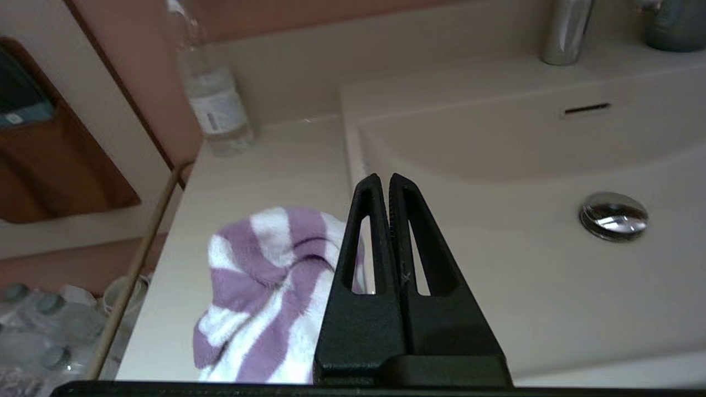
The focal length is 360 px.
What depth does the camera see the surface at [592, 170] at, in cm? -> Approx. 45.3 cm.
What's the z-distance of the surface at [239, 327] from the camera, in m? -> Approx. 0.247 m.
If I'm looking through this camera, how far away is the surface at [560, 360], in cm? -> Approx. 29.3 cm.
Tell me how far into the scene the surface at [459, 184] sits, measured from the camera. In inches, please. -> Approx. 18.5 in.
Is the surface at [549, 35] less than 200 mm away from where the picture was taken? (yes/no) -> No.
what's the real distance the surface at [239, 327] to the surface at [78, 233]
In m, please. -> Approx. 0.600 m.
